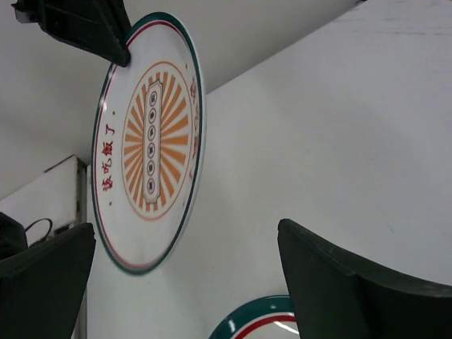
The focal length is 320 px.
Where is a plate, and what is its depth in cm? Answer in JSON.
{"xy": [150, 127], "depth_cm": 22.4}
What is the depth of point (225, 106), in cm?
58.3
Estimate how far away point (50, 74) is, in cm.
58.3
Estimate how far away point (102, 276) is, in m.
0.500
